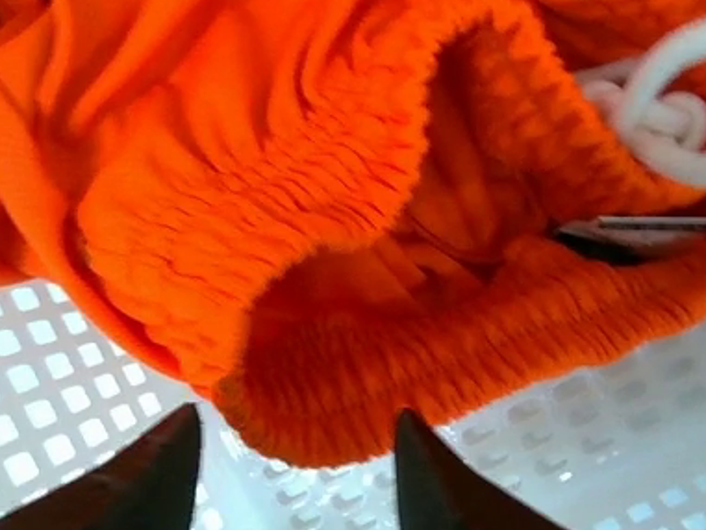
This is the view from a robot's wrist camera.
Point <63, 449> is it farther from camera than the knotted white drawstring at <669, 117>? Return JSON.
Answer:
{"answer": true}
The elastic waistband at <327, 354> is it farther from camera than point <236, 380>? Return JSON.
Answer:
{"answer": true}
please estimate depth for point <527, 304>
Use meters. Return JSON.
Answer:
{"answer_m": 0.178}
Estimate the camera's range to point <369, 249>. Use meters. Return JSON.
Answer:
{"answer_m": 0.193}
